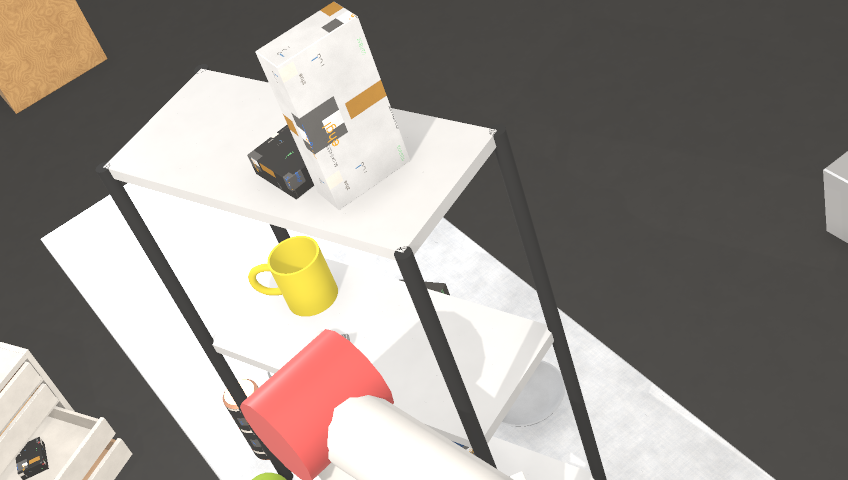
depth at the mug seen at (302, 285):
5 ft
